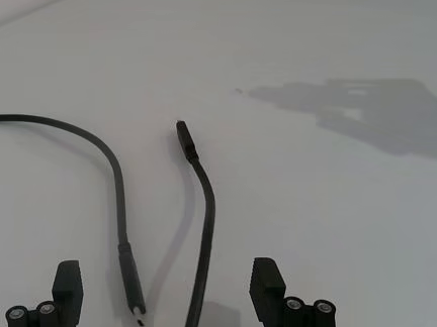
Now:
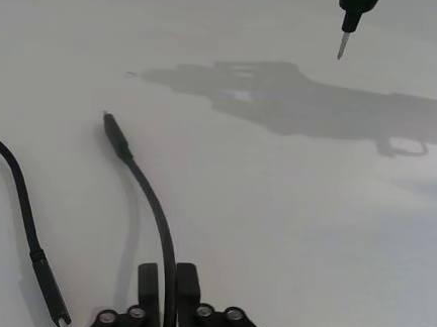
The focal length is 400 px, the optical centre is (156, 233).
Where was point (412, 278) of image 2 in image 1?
out of view
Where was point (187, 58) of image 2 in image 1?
[297, 76]
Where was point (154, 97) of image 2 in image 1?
[257, 113]
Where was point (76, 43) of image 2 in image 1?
[189, 63]
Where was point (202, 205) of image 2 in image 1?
[292, 219]
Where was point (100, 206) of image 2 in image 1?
[189, 211]
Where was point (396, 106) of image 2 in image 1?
out of view
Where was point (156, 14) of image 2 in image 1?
[270, 35]
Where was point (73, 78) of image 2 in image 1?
[181, 94]
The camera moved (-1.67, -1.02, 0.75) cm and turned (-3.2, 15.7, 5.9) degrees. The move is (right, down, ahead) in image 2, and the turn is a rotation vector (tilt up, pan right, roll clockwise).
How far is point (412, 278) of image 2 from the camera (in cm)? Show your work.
Match in image 1: out of view, so can't triangulate
Estimated depth ≈ 23.1 cm
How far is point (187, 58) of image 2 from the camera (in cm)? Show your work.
Match in image 1: (297, 76)
Lens distortion: small
Corrected for the turn = (297, 76) rotated by (3.2, -15.7, -5.9) degrees = (167, 50)
Disparity in x = 167 − 187 = -20 px
Pixels from centre = 167 − 156 = 11 px
Depth = (focal length × move right − pixels from centre × move ahead) ÷ disparity = (400 × (-1.67) − 11 × 0.75) ÷ (-20) = (-668 − 8.25) ÷ (-20) = -676.25 ÷ (-20) = 33.8 cm
